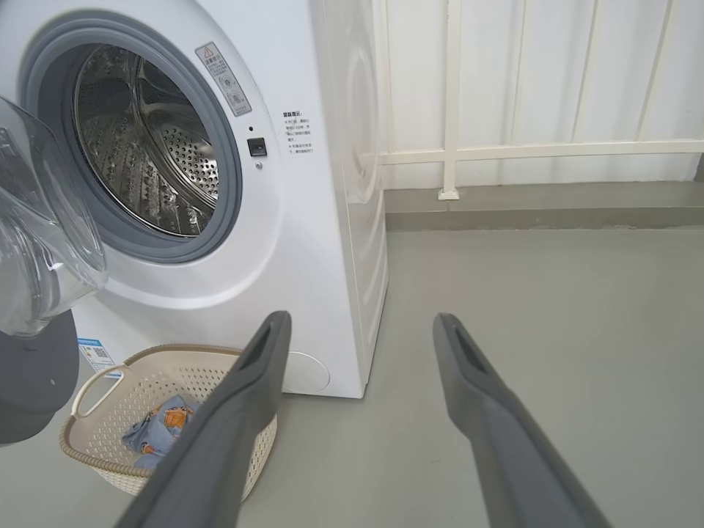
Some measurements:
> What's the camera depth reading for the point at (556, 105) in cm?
Estimated at 104.1 centimetres.
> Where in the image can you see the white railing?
(578, 149)
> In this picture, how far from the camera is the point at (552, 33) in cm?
Its depth is about 95.5 centimetres.
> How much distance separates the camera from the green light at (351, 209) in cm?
I can't tell, because I don't see any green light.
